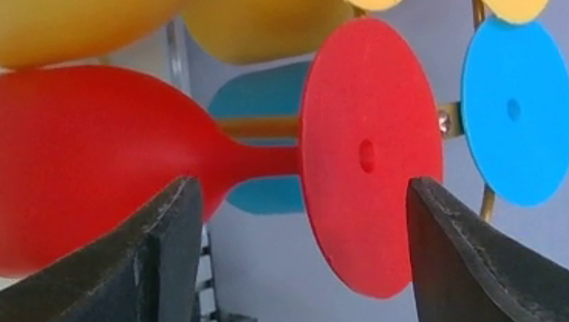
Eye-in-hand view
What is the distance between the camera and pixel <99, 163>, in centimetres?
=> Approx. 22.3 cm
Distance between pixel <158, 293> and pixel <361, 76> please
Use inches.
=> Approx. 3.7 in
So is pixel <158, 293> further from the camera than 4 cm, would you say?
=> Yes
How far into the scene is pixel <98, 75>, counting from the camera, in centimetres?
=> Approx. 23.9 cm
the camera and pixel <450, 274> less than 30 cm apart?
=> Yes
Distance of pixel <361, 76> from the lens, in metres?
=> Approx. 0.180 m
